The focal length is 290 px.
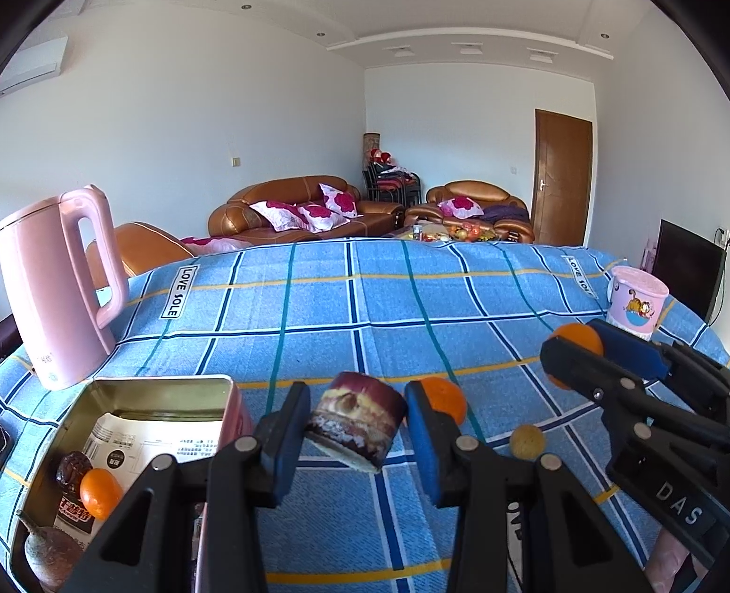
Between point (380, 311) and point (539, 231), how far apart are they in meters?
4.22

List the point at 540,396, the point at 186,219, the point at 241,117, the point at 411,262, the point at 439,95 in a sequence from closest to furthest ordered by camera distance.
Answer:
the point at 540,396 < the point at 411,262 < the point at 186,219 < the point at 241,117 < the point at 439,95

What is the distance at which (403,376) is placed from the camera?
0.24m

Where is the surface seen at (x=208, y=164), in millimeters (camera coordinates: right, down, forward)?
(-1355, -1189, 2078)

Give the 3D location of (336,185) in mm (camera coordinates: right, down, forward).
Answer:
(-323, -1315, 3231)

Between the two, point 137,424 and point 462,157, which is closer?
point 137,424

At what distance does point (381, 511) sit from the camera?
0.13 m

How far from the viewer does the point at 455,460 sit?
7.1cm

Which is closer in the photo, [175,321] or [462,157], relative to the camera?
[175,321]

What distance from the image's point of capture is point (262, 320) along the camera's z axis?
1.004 ft

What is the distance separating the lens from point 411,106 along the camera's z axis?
3.64m

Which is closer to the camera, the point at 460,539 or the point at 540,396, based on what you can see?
the point at 460,539

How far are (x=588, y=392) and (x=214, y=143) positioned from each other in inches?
111.07

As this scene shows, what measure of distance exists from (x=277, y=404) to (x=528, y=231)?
3357 millimetres

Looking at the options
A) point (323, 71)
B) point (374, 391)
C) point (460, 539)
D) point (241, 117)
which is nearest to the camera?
point (460, 539)

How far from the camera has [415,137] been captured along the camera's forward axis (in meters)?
3.82

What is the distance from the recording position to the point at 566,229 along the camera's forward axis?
337.4cm

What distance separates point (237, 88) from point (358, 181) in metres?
2.38

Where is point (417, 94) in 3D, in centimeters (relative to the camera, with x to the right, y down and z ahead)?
(80.2, -307.0, 352.9)

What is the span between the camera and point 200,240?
1.42 metres

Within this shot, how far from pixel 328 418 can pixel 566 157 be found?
178.99 inches

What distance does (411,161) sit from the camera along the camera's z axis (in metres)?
3.99

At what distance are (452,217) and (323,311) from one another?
3.11 m
